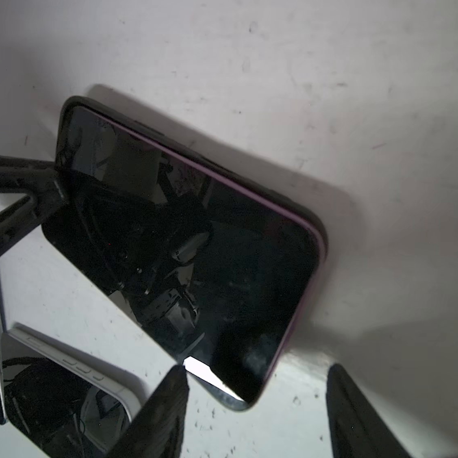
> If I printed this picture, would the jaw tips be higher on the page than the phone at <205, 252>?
no
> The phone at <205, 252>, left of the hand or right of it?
left
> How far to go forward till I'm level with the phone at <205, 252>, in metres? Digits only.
0.034
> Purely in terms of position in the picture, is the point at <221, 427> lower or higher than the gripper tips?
lower
